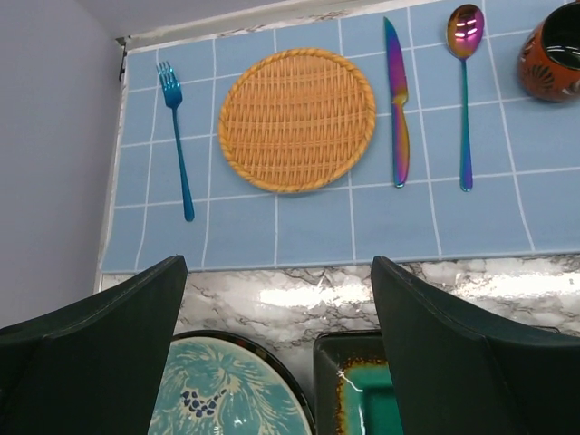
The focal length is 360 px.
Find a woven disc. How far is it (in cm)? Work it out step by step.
Position in the image: (296, 117)
Edges: (219, 120), (374, 120)
Span in the image = 374 - 219 = 155 px
Actual span ≈ 17.6 cm
Depth = focal length * actual span / span in the image = 360 * 17.6 / 155 = 40.9 cm
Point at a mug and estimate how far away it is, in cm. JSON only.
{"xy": [548, 62], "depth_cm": 31.9}
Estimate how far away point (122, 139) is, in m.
0.47
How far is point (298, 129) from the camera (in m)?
0.40
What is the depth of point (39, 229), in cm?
38.4
